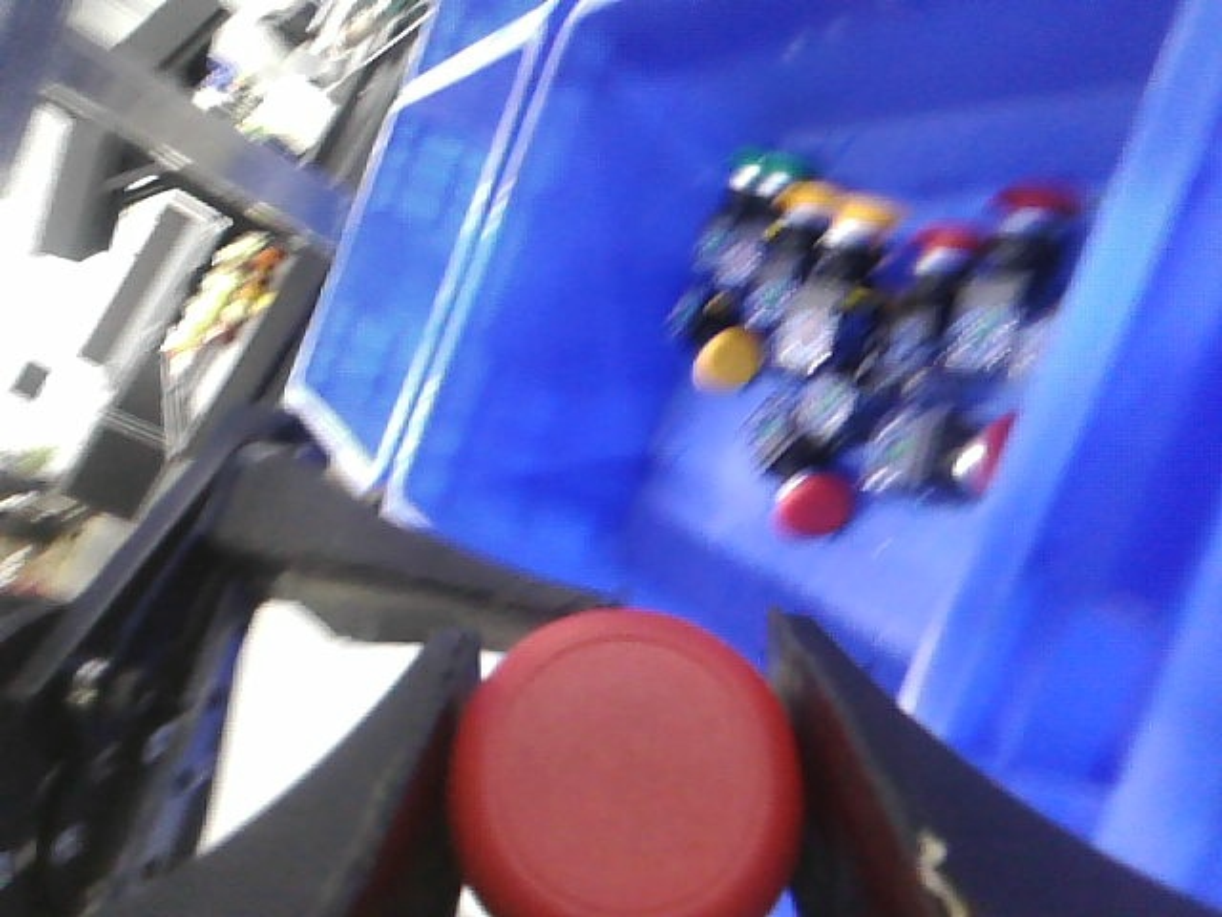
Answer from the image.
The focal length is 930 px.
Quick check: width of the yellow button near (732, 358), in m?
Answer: 0.043 meters
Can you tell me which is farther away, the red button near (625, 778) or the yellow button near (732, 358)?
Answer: the yellow button
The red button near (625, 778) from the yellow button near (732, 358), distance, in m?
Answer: 0.473 meters
